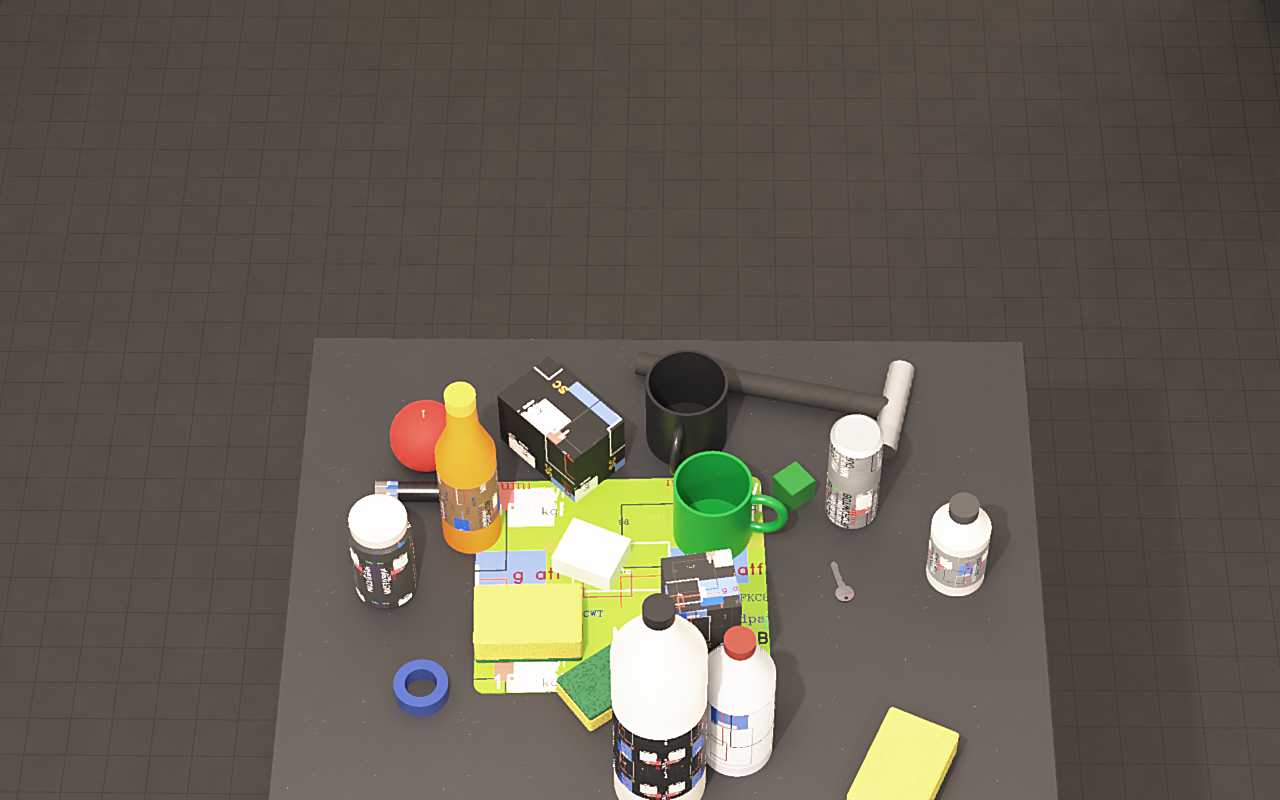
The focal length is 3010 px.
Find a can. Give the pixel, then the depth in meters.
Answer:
[854,471], 2.989 meters

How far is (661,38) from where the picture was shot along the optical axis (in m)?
4.614

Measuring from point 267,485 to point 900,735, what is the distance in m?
1.468

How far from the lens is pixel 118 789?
384.7 cm

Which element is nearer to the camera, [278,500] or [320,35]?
[278,500]

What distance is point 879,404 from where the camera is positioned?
3139 millimetres

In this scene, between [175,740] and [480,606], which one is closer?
[480,606]

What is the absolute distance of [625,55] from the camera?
4.594m

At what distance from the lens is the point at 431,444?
3072 mm

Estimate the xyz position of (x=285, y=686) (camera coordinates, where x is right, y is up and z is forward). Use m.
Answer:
(-0.350, -0.282, 2.971)

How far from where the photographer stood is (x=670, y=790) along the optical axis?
9.294 feet

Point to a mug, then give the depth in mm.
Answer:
(717, 505), 3087 mm

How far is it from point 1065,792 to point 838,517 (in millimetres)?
925

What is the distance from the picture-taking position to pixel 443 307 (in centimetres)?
430.7

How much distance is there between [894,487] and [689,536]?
9.17 inches

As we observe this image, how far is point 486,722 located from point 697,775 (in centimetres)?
23.1

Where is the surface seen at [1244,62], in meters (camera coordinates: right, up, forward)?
(0.918, 0.513, 4.575)

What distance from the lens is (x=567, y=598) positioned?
2.980m

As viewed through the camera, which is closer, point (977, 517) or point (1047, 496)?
point (977, 517)
